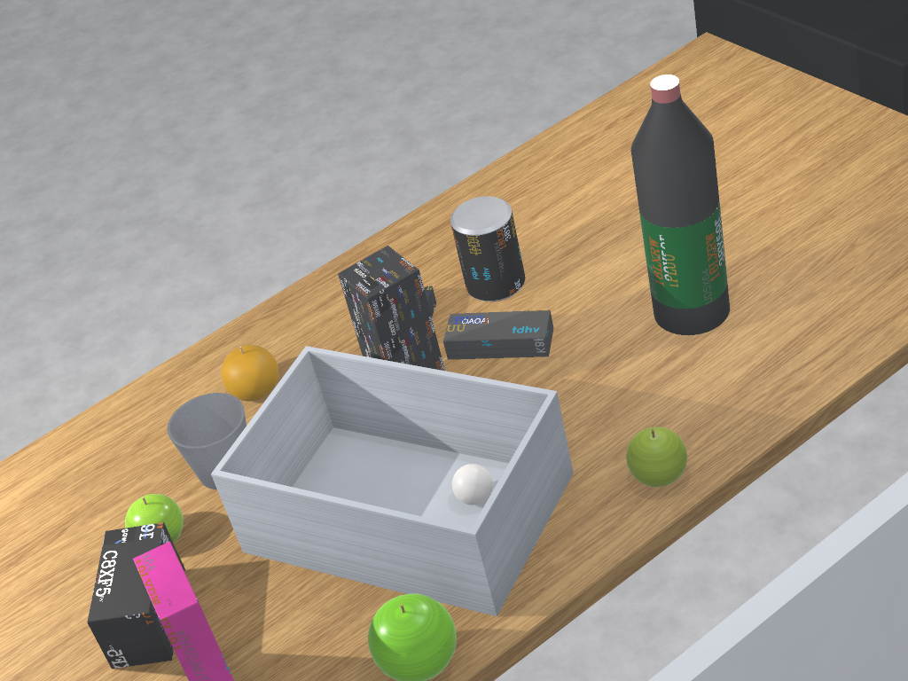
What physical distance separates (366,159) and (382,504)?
1869mm

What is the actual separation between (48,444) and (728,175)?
2.982 feet

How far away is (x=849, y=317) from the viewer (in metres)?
1.777

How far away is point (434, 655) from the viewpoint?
1.462 m

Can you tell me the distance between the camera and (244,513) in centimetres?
162.5

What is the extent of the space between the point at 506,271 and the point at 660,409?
280 millimetres

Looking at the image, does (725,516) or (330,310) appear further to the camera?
(725,516)

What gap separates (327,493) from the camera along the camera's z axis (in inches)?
67.59

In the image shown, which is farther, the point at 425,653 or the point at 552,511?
the point at 552,511

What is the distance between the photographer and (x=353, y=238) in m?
3.247

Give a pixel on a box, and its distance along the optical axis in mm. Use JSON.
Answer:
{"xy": [182, 615], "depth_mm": 1409}

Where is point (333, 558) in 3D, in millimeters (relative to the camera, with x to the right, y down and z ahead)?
(-122, 221, 1606)

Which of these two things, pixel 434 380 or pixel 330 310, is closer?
pixel 434 380

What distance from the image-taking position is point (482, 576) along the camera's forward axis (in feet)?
4.959

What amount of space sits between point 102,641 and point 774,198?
97.3 centimetres

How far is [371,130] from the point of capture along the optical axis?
3.549 m

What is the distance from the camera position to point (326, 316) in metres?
1.958

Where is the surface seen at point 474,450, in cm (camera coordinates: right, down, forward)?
(2.3, 11.9, 171.1)
